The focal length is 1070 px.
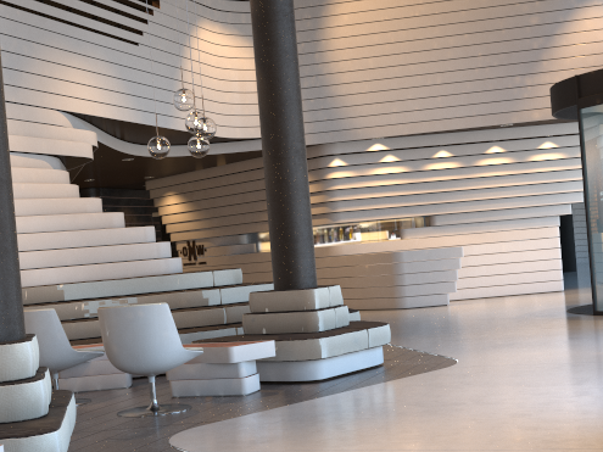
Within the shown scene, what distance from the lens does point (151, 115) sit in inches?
566

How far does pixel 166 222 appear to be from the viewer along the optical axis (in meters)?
21.1

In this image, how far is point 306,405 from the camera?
23.3ft

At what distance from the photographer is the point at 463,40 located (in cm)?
1687

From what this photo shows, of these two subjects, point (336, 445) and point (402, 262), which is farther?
point (402, 262)

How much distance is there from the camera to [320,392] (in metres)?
7.72

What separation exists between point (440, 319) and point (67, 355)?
6.96m

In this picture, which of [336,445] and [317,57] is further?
[317,57]

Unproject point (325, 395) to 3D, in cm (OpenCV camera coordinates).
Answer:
(17, 120, 757)

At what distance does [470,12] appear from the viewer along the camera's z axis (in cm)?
1686

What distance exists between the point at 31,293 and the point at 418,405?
4.78m

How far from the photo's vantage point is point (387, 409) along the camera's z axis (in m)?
6.62

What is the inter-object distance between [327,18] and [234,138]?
238 centimetres

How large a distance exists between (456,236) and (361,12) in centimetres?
402

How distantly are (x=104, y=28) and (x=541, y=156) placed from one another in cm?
782

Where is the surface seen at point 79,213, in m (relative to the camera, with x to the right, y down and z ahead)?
(-2.35, -0.13, 11.26)

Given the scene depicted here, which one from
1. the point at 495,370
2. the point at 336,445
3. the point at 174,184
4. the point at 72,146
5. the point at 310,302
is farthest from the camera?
the point at 174,184

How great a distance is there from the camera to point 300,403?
23.6 feet

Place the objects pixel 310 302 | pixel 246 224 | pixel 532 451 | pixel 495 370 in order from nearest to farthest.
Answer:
pixel 532 451, pixel 495 370, pixel 310 302, pixel 246 224

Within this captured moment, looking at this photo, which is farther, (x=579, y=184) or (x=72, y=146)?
(x=579, y=184)

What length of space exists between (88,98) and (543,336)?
6.00 m

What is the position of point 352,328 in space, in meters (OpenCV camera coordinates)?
(0.42, 0.85, 8.97)

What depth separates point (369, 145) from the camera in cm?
1728
